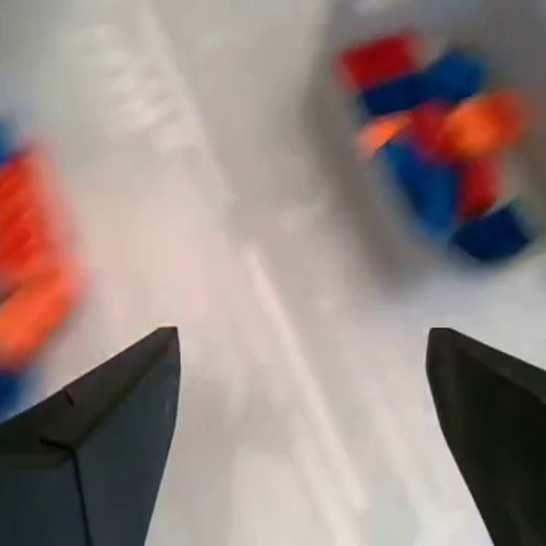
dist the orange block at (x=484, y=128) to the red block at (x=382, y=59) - 83 millimetres
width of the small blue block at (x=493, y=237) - 28 millimetres
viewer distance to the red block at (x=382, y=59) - 339 millimetres
